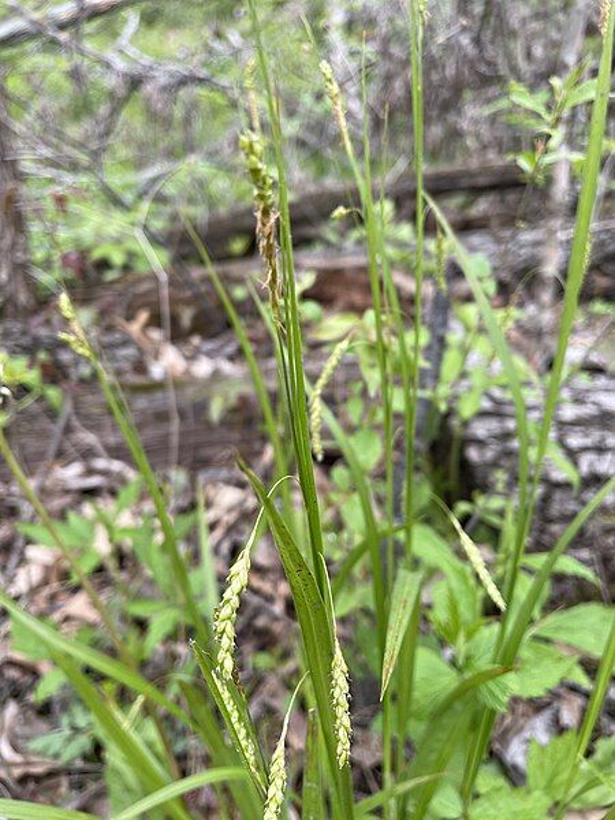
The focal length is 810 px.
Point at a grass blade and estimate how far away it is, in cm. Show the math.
Pixel: (309, 634)
Opposite edges: (243, 465), (353, 815)
Size in the image = sqrt((353 - 243)^2 + (815 - 465)^2) = 367 px
Physical size: about 10.0 cm
Depth = focal length * physical size / size in the image = 810 * 10.0 / 367 = 22.1 cm
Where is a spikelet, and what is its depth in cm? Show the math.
Pixel: (264, 216)
Opposite edges: (252, 131), (280, 328)
Size in the image = sqrt((280 - 252)^2 + (328 - 131)^2) = 199 px
Physical size: about 4.4 cm
Depth = focal length * physical size / size in the image = 810 * 4.4 / 199 = 17.9 cm
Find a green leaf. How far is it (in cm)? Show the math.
Pixel: (228, 719)
Opposite edges: (193, 641), (265, 793)
Size in the image = sqrt((265 - 193)^2 + (793 - 641)^2) = 168 px
Physical size: about 4.6 cm
Depth = focal length * physical size / size in the image = 810 * 4.6 / 168 = 22.2 cm
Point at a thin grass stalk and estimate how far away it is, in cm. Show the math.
Pixel: (155, 496)
Opposite edges: (97, 360), (207, 638)
Size in the image = sqrt((207 - 97)^2 + (638 - 360)^2) = 299 px
Physical size: about 11.4 cm
Depth = focal length * physical size / size in the image = 810 * 11.4 / 299 = 30.9 cm
